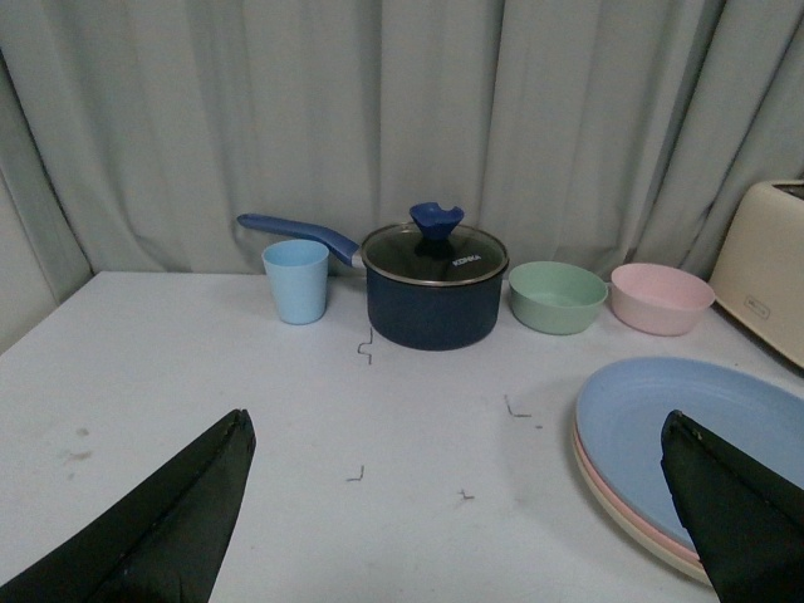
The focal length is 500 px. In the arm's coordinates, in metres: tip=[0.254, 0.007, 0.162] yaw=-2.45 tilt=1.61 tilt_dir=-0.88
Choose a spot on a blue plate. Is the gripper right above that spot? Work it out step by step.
Blue plate: pixel (626, 401)
Going straight down, the gripper lands: below the picture
Gap right in the picture ≈ 0.212 m
Gap up in the picture ≈ 0.294 m
Picture right, in the arm's axes = (cos(yaw), sin(yaw)) = (cos(-2.45), sin(-2.45)) = (-0.770, -0.638)
Picture up, in the arm's axes = (-sin(yaw), cos(yaw)) = (0.638, -0.770)
Move = gap right * picture right + gap up * picture up = 0.212 * (-0.770, -0.638) + 0.294 * (0.638, -0.770) = (0.024, -0.362) m
Target = tip + move = (0.254, 0.007) + (0.024, -0.362) = (0.278, -0.355) m
Distance to move = sqrt(0.024^2 + (-0.362)^2) = 0.363 m
Lined up (within 0.02 m)? 0.363 >= 0.02, so no
